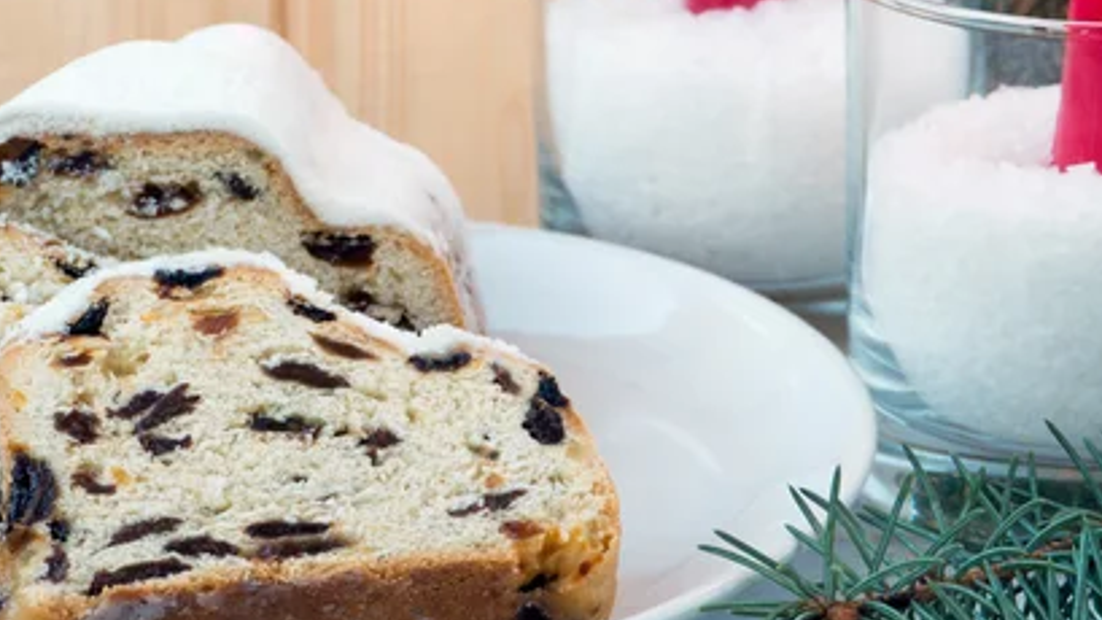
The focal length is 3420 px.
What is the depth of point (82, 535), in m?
0.519
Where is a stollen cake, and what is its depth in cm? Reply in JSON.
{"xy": [278, 489], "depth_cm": 52.9}
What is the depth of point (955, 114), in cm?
57.4
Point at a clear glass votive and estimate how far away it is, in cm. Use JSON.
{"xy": [720, 74], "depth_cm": 64.8}
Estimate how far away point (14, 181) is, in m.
0.598
